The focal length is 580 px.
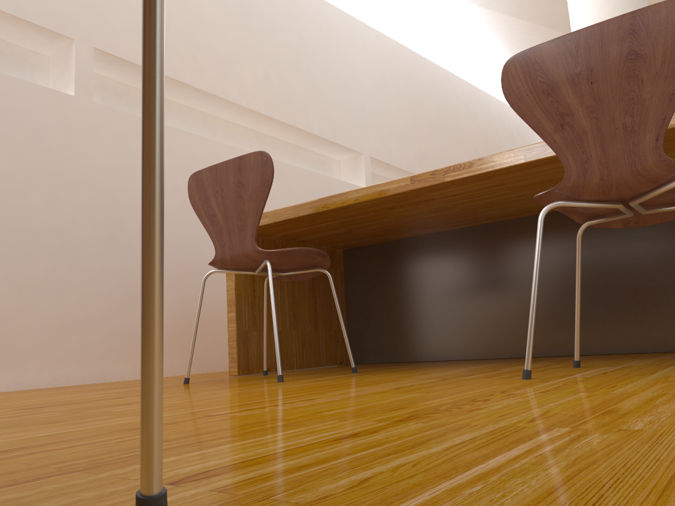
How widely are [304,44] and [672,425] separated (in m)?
3.72

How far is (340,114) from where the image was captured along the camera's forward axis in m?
4.10

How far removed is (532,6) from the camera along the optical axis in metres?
5.33

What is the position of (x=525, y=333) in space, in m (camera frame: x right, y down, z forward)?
(0.74, 0.32, 2.30)

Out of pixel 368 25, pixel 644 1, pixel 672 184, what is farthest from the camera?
pixel 368 25

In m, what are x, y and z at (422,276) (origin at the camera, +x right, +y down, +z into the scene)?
(0.38, 0.10, 2.60)

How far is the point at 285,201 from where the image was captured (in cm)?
349

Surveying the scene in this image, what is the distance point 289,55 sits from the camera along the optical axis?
373cm

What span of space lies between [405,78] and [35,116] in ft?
10.9

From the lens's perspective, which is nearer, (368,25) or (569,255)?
(569,255)

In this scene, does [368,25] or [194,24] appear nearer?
[194,24]

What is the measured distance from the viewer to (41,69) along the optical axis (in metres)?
2.62

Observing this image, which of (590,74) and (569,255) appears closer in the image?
(590,74)

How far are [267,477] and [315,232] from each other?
6.64 ft

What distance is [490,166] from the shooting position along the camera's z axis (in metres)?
1.68

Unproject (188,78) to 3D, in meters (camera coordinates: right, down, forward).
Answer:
(-0.77, -0.90, 3.02)

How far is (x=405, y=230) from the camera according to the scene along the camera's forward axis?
2.48m

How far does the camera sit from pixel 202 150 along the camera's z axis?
3021 millimetres

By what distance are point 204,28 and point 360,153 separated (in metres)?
1.50

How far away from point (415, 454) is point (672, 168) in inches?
35.9

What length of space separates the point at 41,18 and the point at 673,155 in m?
2.41

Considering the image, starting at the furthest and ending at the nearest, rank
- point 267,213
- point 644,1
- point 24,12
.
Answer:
point 644,1 > point 24,12 > point 267,213

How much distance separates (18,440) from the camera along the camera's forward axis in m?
0.70
